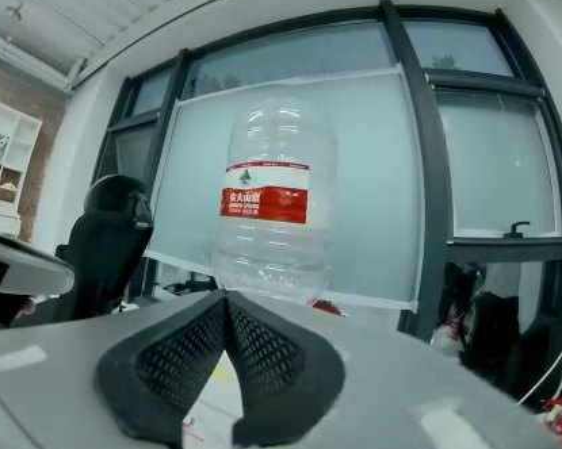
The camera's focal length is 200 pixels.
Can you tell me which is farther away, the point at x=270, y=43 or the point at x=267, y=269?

the point at x=270, y=43

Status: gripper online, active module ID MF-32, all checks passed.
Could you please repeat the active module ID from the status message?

The active module ID is MF-32.

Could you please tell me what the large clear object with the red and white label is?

It is a large clear plastic water bottle.

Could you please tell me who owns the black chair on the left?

Sorry, I can't tell from the photo.

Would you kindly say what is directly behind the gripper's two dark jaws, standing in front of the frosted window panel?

A large clear bottle is standing behind the jaws, in front of the frosted window panel.

